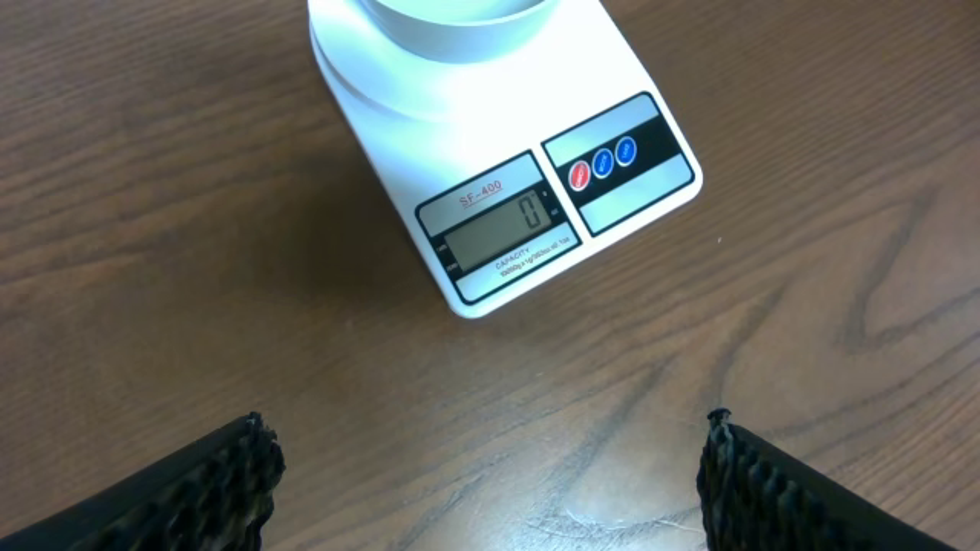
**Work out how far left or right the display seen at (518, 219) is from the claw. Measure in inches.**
right: 0.5 inches

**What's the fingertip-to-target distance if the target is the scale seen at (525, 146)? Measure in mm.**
188 millimetres

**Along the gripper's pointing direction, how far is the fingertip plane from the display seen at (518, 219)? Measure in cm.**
16.6 centimetres

